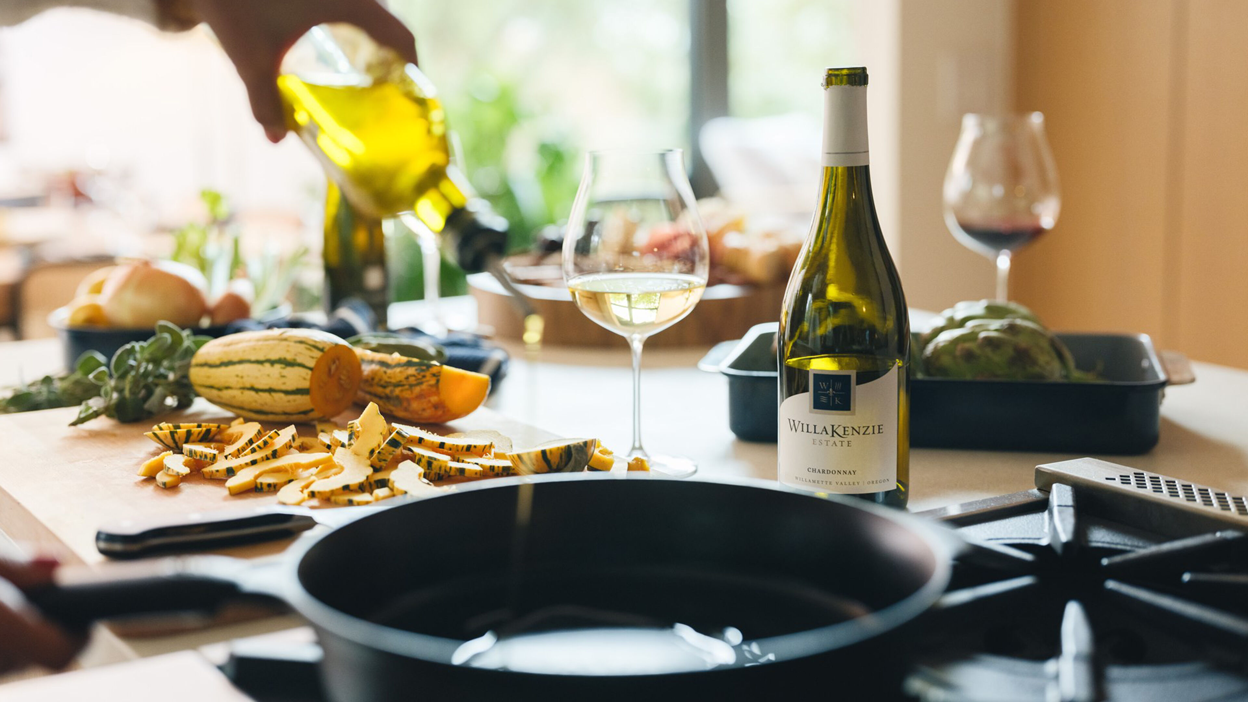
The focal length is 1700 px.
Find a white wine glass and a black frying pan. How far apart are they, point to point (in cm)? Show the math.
White wine glass: pixel (635, 259), depth ≈ 120.1 cm
Black frying pan: pixel (582, 581), depth ≈ 81.3 cm
Offset across the image ≈ 17.8 cm
Depth offset = 120.1 - 81.3 = 38.8 cm
Total distance = sqrt(offset across the image^2 + depth offset^2) = sqrt(17.8^2 + 38.8^2) = 42.7 cm
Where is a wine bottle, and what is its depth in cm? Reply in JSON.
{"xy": [844, 330], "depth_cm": 112.1}
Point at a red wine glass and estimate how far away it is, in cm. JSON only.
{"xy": [1000, 188], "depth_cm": 165.6}
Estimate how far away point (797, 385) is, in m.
1.05
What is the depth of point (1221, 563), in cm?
83.6
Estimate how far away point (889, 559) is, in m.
0.77
